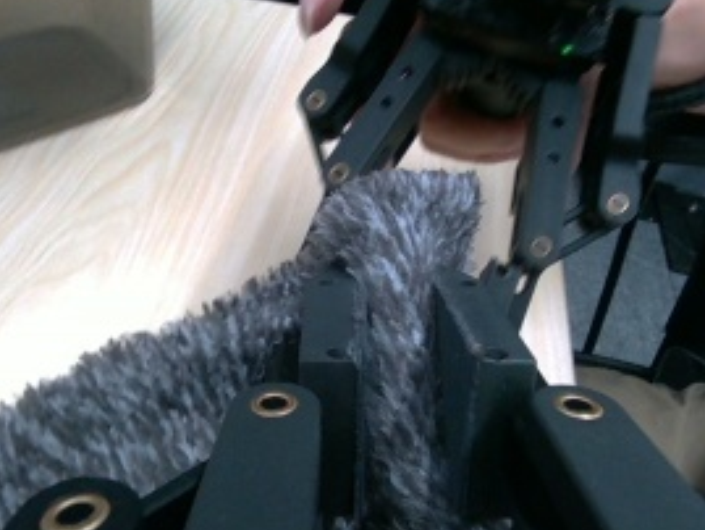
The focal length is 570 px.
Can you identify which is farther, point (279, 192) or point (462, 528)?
point (279, 192)

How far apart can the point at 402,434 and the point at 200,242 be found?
8.91 inches

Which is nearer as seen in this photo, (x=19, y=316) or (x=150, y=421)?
(x=150, y=421)

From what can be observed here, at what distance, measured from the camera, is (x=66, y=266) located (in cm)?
26.9

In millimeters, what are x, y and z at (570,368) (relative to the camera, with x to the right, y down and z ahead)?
(102, 48, 267)

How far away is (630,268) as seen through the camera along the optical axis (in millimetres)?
1289

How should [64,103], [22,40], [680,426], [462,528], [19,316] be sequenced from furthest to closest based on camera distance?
[680,426] > [64,103] > [22,40] > [19,316] > [462,528]

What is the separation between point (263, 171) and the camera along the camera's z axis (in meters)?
0.334

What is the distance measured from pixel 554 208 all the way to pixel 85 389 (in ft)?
0.371

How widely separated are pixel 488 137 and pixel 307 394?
0.162m

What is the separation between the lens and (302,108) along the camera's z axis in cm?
15.9

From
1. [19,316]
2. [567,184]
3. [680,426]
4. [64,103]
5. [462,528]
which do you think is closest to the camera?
[462,528]

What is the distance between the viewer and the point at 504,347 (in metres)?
0.077

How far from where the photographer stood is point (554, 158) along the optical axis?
148 millimetres

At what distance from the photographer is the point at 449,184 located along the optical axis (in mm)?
120

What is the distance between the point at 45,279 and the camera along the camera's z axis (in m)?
0.263

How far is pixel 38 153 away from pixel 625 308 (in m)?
1.175

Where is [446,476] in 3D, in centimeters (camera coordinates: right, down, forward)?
(1.4, 3.1, 8.3)

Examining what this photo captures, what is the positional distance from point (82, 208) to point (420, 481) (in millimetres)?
269

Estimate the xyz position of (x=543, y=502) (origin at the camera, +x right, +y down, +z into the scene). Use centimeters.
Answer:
(2.3, 2.8, 6.7)

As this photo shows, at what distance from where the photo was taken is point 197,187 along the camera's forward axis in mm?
318

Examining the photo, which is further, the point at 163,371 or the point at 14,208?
the point at 14,208

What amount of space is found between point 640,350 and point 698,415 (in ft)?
2.772
